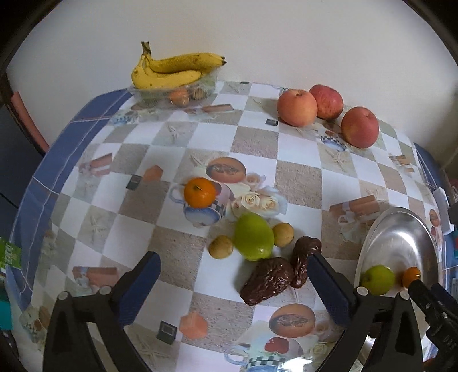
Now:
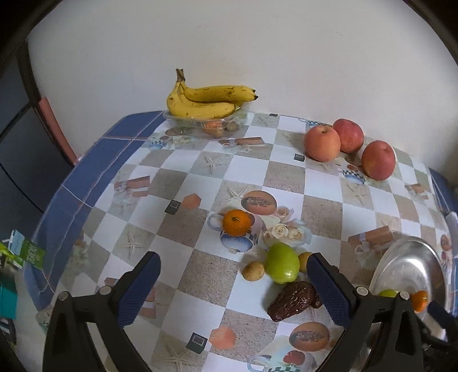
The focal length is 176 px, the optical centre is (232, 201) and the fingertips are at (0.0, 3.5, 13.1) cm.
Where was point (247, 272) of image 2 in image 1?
[214, 248]
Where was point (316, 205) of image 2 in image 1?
[291, 171]
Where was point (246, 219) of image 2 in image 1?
[210, 187]
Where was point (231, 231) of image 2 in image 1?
[193, 202]
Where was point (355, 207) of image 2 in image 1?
[336, 174]
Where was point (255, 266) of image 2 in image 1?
[223, 241]
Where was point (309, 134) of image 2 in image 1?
[283, 97]
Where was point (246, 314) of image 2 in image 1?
[216, 297]
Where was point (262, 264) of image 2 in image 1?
[230, 239]
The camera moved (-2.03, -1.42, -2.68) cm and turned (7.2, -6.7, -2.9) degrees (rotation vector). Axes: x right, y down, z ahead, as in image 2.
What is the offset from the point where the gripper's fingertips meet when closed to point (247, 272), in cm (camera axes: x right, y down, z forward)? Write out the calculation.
Same point in image 1: (214, 248)
Lens distortion: too large to triangulate
Depth ≈ 19.4 cm
Right of the camera ≈ 1.9 cm
Down from the camera ≈ 8.3 cm
Offset = (right, down, depth) − fingertips = (1.9, 8.3, 19.4) − (0.0, 3.5, 13.1) = (1.9, 4.8, 6.3) cm
Between the fingers? no
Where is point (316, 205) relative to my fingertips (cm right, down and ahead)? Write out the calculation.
Same point in image 1: (291, 171)
Lens distortion: small
Without the rotation = (291, 171) rotated by (-7.2, 6.7, 2.9) degrees = (315, 196)
Shift in y = 196 − 205 = -9 px, too small to triangulate
Depth ≈ 25.0 cm
Right of the camera ≈ 13.1 cm
Down from the camera ≈ 0.6 cm
Offset = (right, down, depth) − fingertips = (13.1, 0.6, 25.0) − (0.0, 3.5, 13.1) = (13.1, -2.9, 11.9) cm
Between the fingers? no
